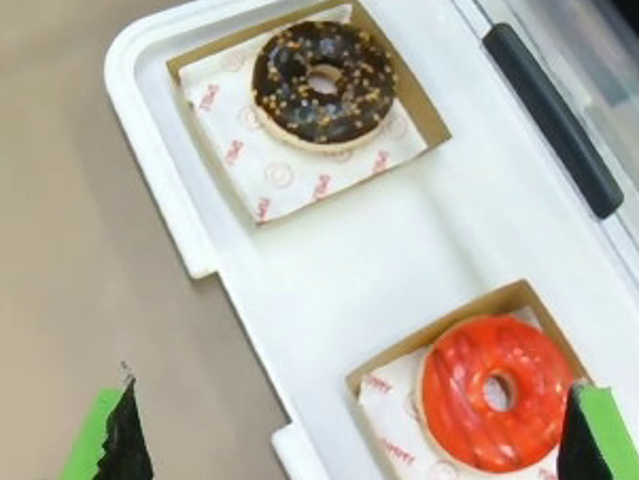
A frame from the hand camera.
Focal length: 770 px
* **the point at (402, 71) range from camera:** 50 centimetres
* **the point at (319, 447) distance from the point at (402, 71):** 25 centimetres
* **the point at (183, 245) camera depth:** 44 centimetres
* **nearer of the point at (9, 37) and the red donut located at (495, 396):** the red donut located at (495, 396)
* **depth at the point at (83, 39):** 51 centimetres
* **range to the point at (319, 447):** 43 centimetres
